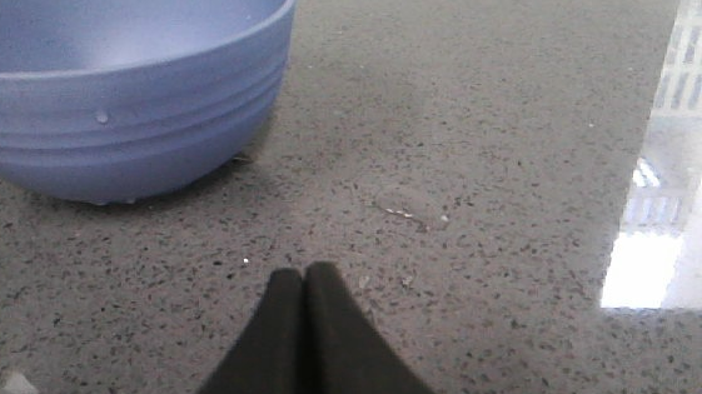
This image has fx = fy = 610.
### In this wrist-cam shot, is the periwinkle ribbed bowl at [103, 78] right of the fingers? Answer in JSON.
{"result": false}

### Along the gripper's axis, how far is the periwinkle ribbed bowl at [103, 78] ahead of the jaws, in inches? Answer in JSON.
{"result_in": 3.0}

